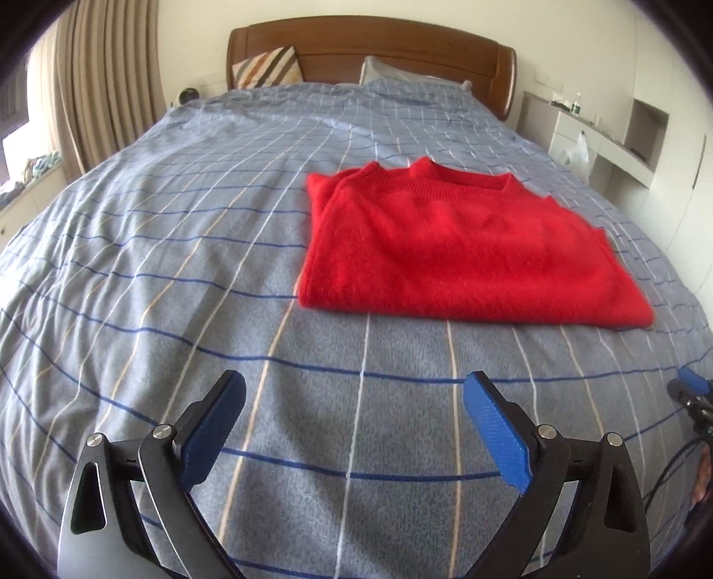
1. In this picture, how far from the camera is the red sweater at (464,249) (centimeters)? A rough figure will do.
About 18cm from the camera.
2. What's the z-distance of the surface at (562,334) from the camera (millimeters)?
Close to 155mm.
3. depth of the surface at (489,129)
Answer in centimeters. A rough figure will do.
Maybe 80cm.
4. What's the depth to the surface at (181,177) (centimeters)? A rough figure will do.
Close to 31cm.
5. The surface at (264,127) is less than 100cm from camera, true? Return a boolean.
True
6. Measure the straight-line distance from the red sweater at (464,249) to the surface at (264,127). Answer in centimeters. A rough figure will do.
I'd say 61cm.
